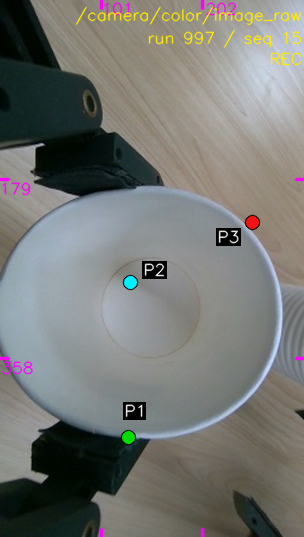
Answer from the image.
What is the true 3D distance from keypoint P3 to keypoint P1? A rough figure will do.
23 cm.

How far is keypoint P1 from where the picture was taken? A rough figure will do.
8 cm.

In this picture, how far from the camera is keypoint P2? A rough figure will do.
11 cm.

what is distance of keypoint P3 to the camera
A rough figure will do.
26 cm.

